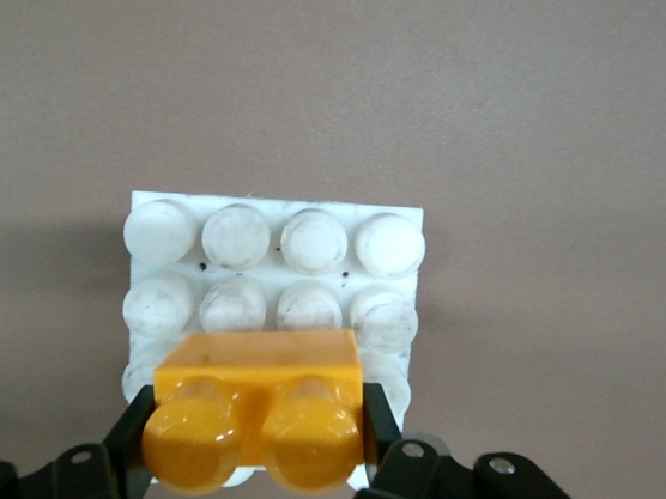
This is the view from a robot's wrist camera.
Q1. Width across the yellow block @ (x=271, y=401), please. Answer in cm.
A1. Somewhere near 6 cm.

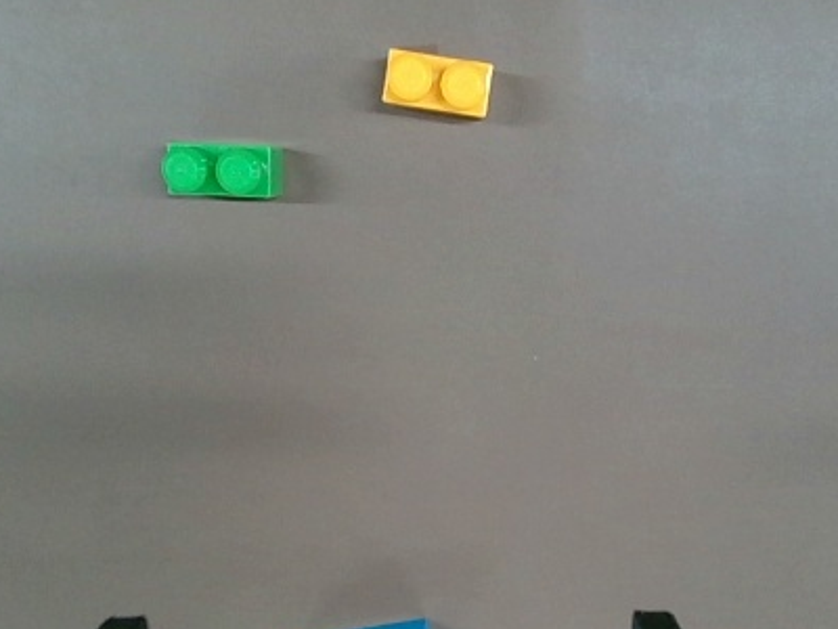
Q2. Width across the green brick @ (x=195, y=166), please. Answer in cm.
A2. Somewhere near 3 cm.

